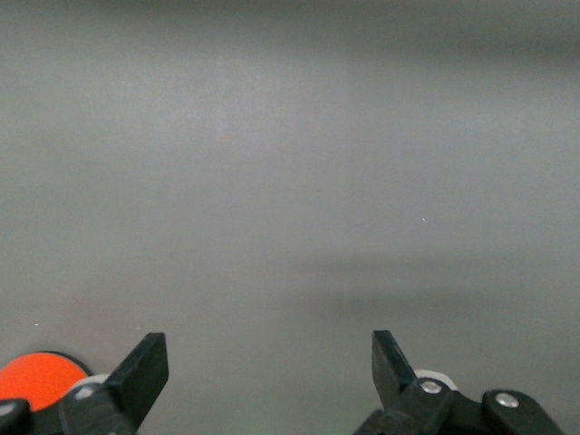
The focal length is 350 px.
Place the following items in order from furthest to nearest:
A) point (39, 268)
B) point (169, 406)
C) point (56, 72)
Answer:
point (169, 406) > point (39, 268) > point (56, 72)

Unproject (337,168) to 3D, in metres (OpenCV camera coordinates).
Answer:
(0.076, -0.090, 0.595)

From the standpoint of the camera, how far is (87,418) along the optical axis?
0.10 metres

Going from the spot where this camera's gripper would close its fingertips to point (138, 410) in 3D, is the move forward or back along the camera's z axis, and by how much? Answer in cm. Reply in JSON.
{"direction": "back", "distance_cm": 3.7}

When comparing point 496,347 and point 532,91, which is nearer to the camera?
point 532,91

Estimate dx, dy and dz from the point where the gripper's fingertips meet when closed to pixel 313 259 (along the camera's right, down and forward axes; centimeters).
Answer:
(4.6, 0.5, 45.4)

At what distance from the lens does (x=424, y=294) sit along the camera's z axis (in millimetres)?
628

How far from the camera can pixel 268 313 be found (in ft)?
2.08

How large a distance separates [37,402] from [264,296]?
0.44 metres

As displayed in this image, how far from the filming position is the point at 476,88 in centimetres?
57.6

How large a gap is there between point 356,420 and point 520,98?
0.64 m

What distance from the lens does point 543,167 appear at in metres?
0.59

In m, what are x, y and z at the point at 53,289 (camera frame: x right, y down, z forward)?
(-0.429, 0.122, 0.625)

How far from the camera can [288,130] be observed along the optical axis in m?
0.59

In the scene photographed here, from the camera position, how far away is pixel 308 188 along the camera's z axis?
0.60 meters

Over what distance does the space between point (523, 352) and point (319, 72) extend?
625 mm

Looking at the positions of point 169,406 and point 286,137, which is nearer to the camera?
point 286,137

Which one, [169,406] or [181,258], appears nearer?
[181,258]

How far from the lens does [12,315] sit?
24.86 inches

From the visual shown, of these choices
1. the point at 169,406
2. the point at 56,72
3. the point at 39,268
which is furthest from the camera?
the point at 169,406

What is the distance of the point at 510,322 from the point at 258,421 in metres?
0.50

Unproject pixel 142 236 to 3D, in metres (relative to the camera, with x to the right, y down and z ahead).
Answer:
(-0.262, 0.026, 0.611)

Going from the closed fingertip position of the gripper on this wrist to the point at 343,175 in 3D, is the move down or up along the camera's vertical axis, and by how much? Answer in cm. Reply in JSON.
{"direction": "up", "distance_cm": 14.0}

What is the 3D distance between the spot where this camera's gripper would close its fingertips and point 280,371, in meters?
0.53

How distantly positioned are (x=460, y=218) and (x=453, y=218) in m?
0.01

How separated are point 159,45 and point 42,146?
0.26 metres

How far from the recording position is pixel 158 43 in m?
0.56
